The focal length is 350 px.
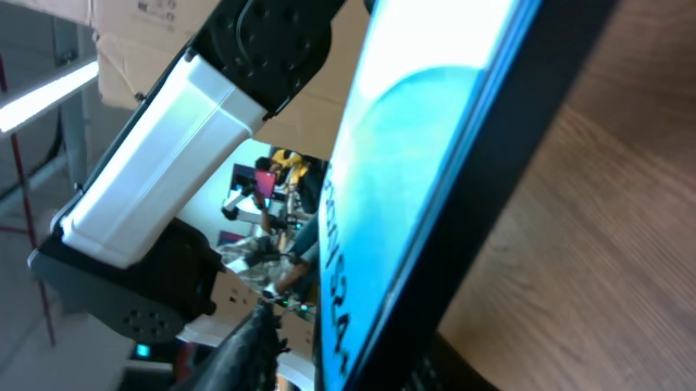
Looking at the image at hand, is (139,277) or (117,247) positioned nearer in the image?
(117,247)

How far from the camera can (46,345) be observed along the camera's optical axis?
357.9 cm

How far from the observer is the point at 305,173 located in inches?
143.69

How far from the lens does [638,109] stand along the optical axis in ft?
0.982

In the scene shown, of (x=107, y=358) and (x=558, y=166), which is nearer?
(x=558, y=166)

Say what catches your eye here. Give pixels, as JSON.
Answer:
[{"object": "phone", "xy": [413, 163]}]

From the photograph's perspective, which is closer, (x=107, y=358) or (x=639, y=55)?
(x=639, y=55)

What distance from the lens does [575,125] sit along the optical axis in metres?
0.358

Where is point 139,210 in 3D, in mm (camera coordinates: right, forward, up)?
(-144, 245, -12)

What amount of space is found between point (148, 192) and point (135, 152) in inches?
1.22

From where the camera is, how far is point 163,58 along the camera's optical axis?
2.371ft

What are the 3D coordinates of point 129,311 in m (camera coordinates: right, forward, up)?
(-0.175, 0.284, -0.096)

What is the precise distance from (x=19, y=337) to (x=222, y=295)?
4564 millimetres

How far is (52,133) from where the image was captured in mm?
3188

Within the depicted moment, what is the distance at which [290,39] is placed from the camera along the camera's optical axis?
7.06 inches

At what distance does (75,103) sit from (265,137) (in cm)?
340.7

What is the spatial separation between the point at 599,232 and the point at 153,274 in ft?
1.262

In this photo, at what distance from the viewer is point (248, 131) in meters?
0.213
